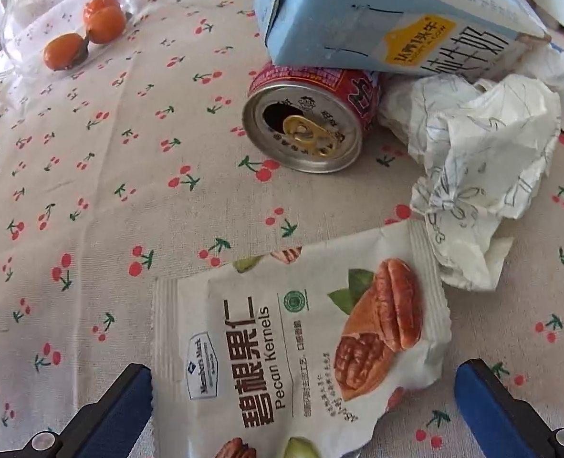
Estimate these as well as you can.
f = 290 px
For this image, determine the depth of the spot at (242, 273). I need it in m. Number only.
0.109
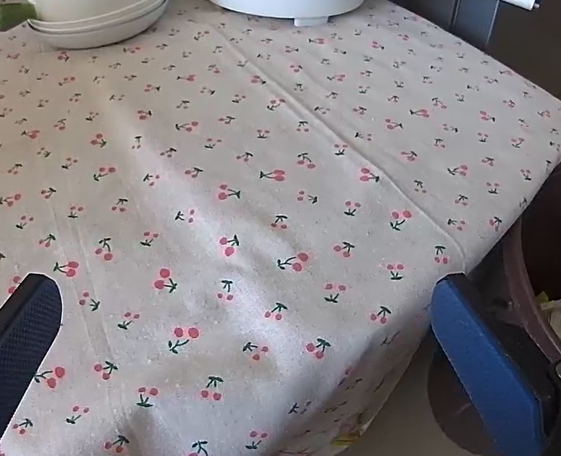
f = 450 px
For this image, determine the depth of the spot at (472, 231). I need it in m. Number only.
0.277
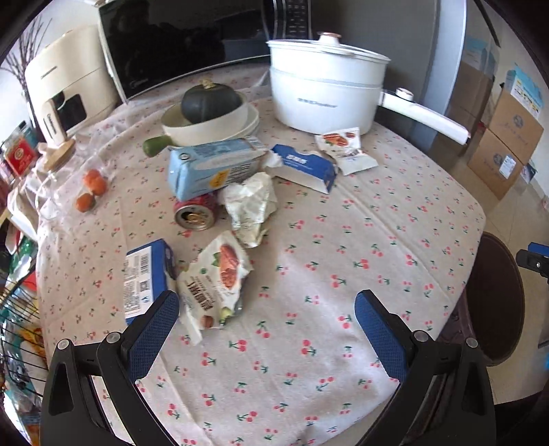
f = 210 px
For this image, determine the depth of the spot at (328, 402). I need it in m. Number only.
0.140
